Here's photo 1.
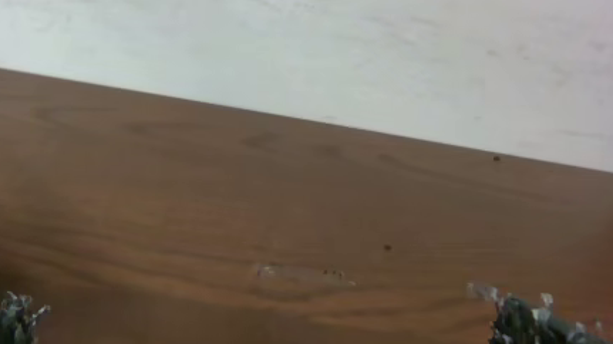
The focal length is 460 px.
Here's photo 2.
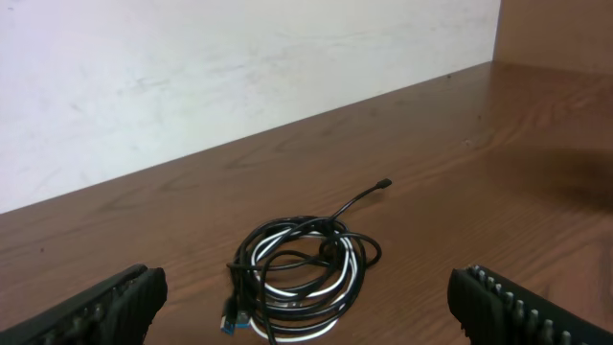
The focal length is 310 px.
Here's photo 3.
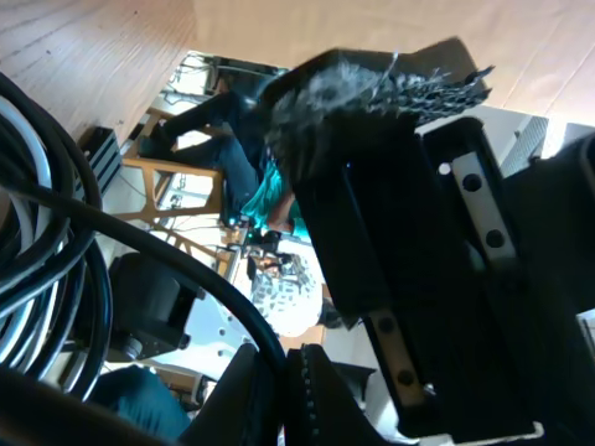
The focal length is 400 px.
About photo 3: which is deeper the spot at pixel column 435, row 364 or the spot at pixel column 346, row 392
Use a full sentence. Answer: Measured from the camera, the farther of the spot at pixel column 435, row 364 and the spot at pixel column 346, row 392 is the spot at pixel column 435, row 364.
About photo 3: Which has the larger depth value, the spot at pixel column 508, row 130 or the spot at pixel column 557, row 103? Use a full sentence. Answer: Of the pair the spot at pixel column 508, row 130 and the spot at pixel column 557, row 103, the one farther out is the spot at pixel column 508, row 130.
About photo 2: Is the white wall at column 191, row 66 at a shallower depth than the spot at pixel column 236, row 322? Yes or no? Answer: no
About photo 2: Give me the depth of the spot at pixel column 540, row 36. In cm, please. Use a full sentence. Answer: The image puts the spot at pixel column 540, row 36 at a depth of 82.0 cm.
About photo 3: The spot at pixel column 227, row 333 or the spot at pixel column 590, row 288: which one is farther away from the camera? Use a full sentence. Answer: Measured from the camera, the farther of the spot at pixel column 227, row 333 and the spot at pixel column 590, row 288 is the spot at pixel column 227, row 333.
